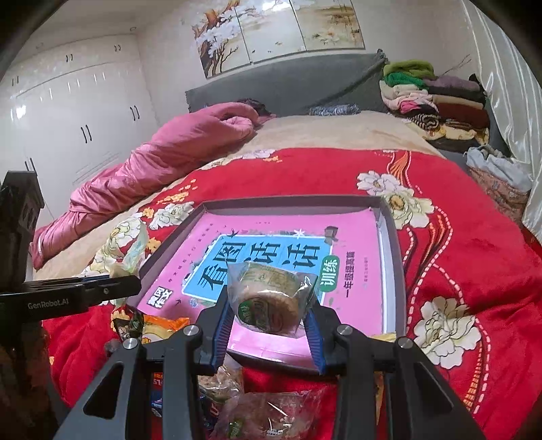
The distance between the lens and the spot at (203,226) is 34.2 centimeters.
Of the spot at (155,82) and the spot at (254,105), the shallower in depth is the spot at (254,105).
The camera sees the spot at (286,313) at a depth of 9.6 centimeters.
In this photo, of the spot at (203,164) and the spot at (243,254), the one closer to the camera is the spot at (243,254).
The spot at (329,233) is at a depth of 26.1 centimeters.
